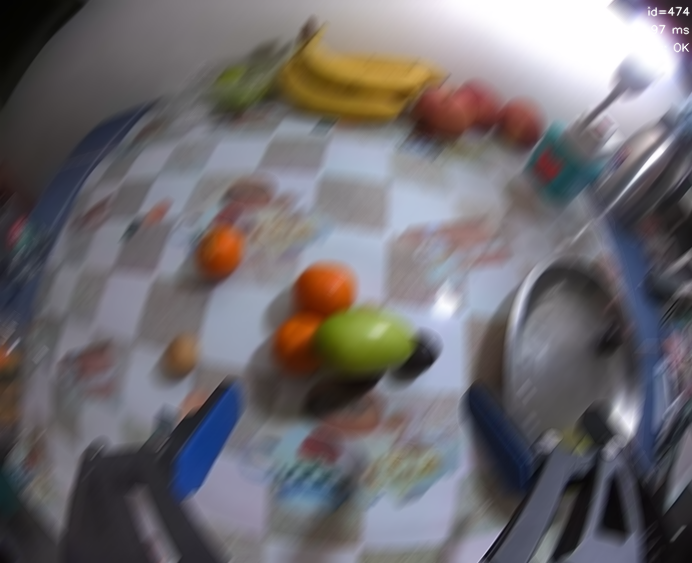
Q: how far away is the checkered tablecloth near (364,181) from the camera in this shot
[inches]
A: 9.6 in
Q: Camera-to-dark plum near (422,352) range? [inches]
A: 6.4 in
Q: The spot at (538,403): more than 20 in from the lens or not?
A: nope
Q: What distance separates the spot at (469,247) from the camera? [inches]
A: 8.7 in
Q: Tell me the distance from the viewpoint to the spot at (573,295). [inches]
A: 8.1 in
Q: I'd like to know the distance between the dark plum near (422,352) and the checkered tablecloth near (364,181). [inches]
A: 6.5 in
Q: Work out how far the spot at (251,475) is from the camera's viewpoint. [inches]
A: 5.3 in
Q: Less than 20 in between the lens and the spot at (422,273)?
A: yep
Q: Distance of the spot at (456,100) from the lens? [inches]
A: 9.8 in
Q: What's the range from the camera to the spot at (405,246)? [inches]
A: 8.5 in
